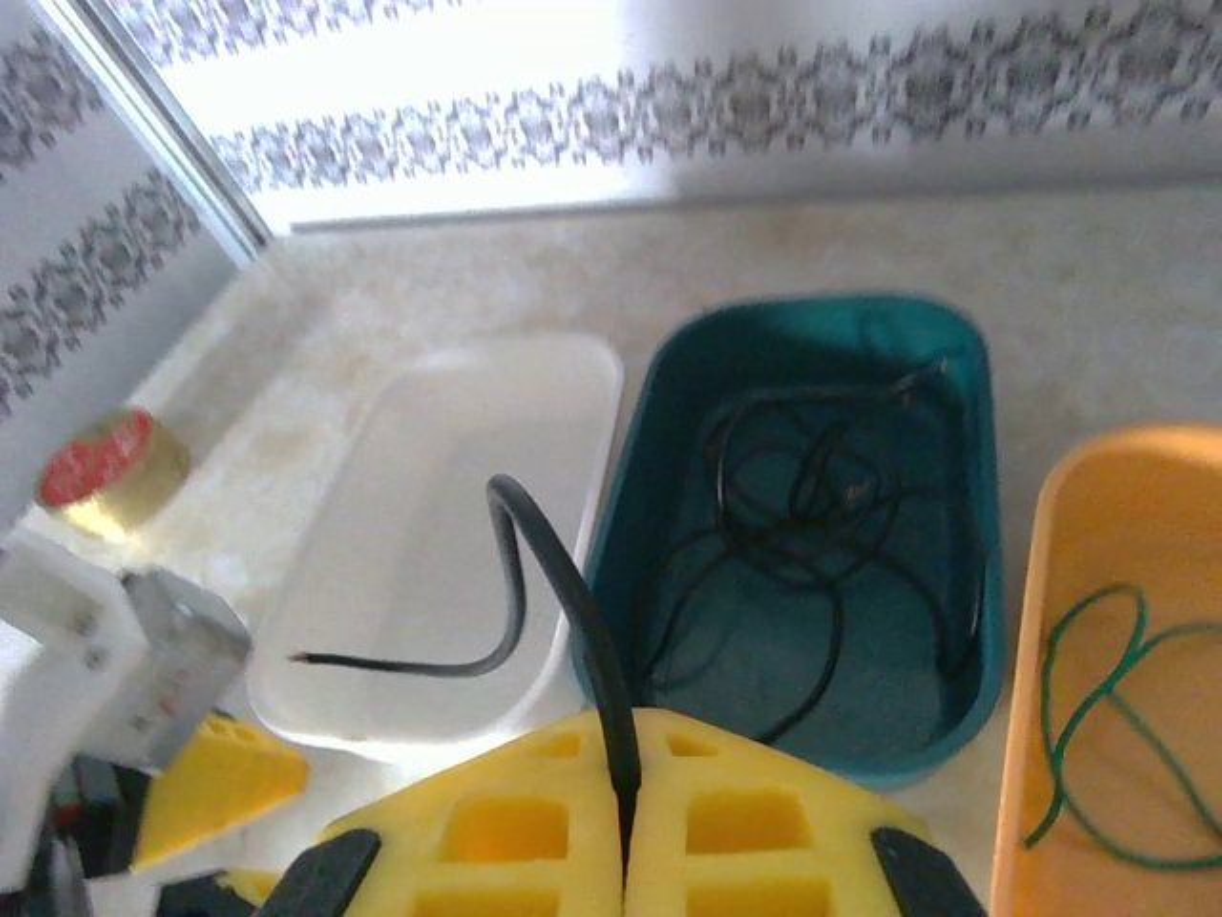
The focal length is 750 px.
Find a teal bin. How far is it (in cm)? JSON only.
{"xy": [799, 524], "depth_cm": 38.6}
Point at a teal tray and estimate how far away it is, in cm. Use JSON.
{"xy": [892, 717], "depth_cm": 31.5}
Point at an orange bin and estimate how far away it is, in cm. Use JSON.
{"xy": [1131, 507], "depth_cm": 31.9}
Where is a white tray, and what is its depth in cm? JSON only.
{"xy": [396, 577], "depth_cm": 44.7}
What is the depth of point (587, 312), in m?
0.556
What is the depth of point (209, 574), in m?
0.498
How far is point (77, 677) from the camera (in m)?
0.186
